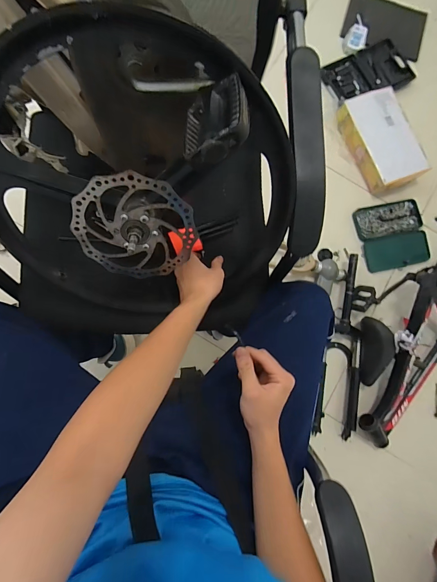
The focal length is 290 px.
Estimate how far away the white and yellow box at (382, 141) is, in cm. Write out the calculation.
Endpoints: (358, 96), (403, 185)
True span ≈ 36.4 cm
Apparent span = √((403 - 358)² + (185 - 96)²) = 100 px
Distance from the camera = focal length × true span / apparent span = 290 × 36.4 / 100 = 105.6 cm
